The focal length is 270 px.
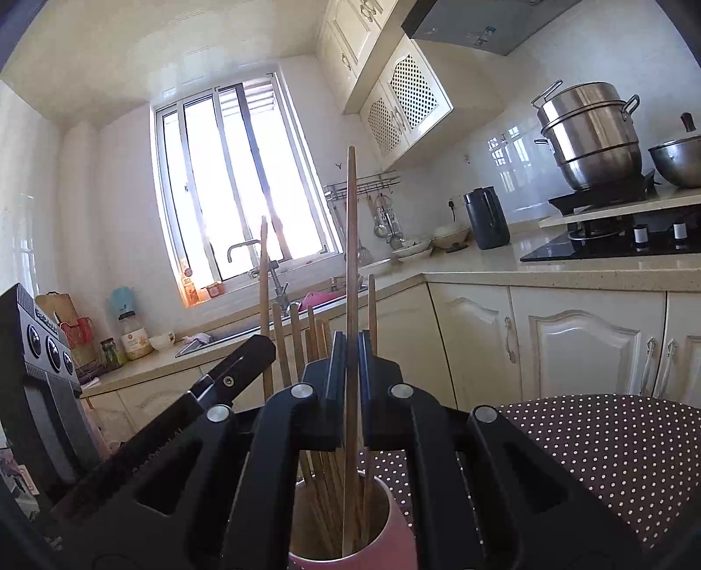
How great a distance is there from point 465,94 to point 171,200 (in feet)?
5.432

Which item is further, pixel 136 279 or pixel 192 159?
pixel 192 159

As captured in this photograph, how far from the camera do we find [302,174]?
1.565 meters

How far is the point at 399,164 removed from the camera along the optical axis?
1.470 m

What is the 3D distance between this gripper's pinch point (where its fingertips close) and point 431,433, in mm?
72

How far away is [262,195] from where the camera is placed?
59.86 inches

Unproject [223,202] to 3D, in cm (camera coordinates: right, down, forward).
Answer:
(-76.9, -40.1, 145.9)

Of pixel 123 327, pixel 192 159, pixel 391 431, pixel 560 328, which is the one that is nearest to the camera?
pixel 391 431

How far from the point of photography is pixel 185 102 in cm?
134.9

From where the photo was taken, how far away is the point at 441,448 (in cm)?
5.5

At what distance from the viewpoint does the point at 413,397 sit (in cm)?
7.7

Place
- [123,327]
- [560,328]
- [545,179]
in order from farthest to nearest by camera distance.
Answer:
[123,327]
[545,179]
[560,328]

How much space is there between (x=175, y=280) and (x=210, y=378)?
1.462 metres

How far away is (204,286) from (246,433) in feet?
5.100

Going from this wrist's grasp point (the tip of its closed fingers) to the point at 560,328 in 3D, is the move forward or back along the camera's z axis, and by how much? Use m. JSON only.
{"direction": "forward", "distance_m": 0.324}

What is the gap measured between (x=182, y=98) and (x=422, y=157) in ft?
5.587

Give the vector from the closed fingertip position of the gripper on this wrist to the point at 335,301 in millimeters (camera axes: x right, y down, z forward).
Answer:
(-61, 86, 908)

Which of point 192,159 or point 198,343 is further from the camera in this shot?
point 192,159

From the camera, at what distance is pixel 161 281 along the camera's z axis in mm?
1226

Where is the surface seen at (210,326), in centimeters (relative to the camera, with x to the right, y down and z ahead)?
(-75.4, 30.9, 128.4)

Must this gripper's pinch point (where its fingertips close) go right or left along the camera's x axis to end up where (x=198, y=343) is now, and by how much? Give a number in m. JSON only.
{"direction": "left", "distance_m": 0.699}

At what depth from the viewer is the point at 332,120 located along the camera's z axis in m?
1.519

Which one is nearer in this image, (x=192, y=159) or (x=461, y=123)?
(x=461, y=123)

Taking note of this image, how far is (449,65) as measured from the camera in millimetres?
820

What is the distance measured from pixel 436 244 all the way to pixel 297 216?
82.6 cm

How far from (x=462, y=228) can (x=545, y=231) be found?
2.095 ft

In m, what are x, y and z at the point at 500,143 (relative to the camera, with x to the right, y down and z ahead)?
(0.702, -0.593, 1.024)
